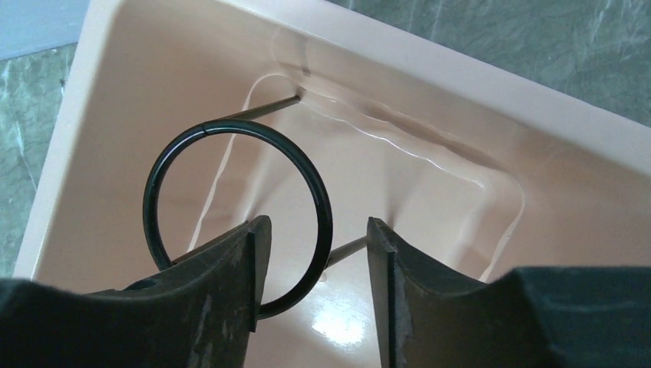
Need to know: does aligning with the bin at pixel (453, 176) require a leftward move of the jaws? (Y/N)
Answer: N.
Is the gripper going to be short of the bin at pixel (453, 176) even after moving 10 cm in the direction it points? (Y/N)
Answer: N.
